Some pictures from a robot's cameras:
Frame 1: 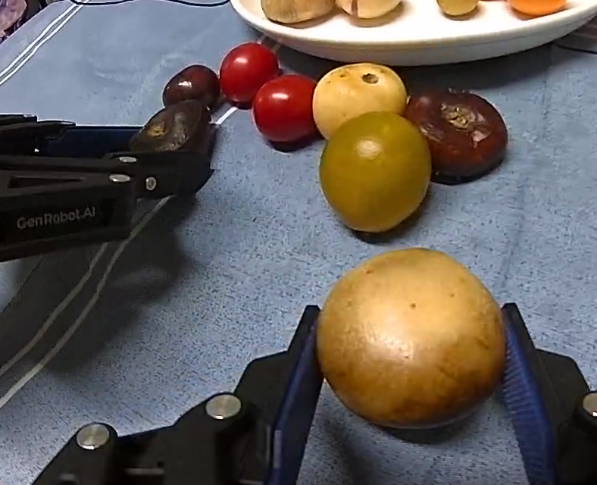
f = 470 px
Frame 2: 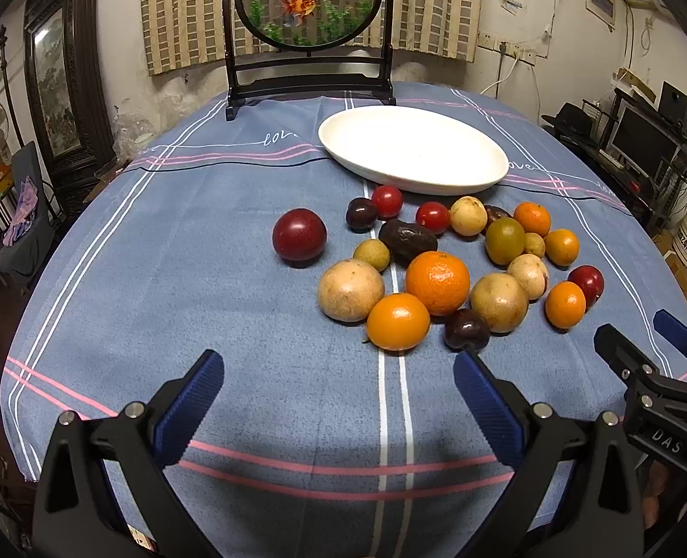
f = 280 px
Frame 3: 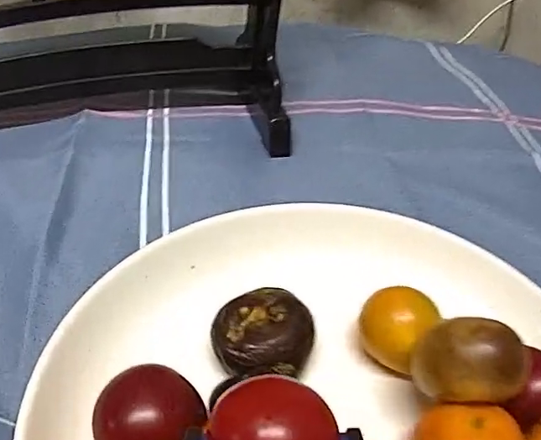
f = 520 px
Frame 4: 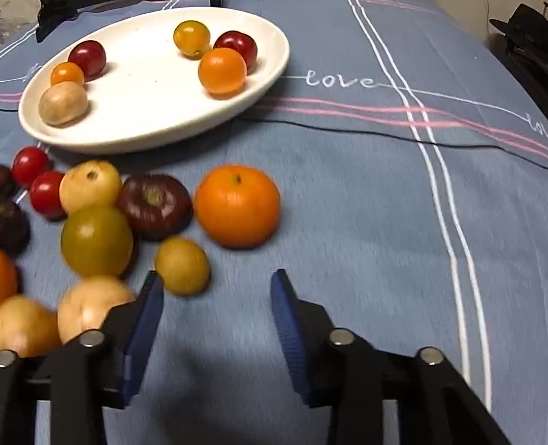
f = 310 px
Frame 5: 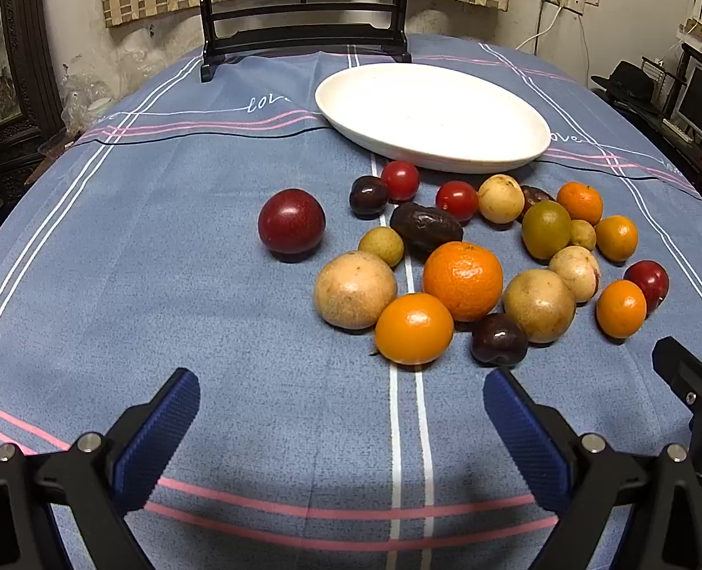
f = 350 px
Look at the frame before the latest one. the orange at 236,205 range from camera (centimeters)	14.6
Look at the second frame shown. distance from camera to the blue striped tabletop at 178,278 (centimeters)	20.9
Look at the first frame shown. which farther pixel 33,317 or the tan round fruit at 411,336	pixel 33,317
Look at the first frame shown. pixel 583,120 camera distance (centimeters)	17.0
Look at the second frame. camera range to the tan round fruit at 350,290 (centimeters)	17.5
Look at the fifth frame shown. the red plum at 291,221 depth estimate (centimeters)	20.0
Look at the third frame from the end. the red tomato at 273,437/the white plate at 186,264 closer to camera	red tomato
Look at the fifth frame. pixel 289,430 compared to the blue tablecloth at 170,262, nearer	pixel 289,430
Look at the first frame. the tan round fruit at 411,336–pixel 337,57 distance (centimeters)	15.9
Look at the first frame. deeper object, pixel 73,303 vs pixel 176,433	pixel 73,303
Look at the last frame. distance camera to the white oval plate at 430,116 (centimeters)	35.5
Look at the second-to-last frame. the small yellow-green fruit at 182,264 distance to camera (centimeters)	13.5
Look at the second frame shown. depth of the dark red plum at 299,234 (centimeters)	20.2
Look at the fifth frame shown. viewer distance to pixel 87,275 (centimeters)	20.4
